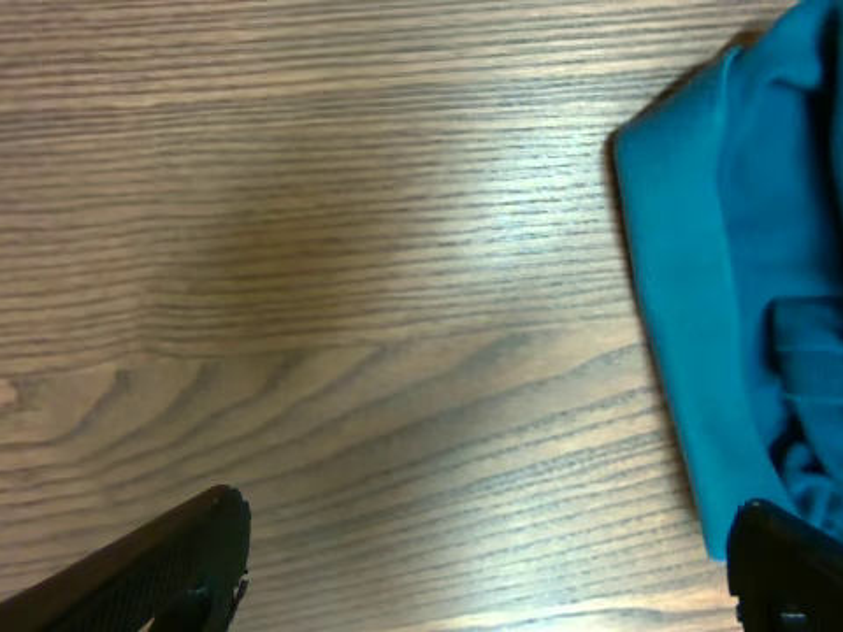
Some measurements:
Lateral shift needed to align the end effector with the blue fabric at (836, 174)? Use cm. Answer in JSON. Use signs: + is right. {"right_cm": 12.3}
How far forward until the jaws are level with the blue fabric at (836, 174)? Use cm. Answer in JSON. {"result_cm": 13.4}
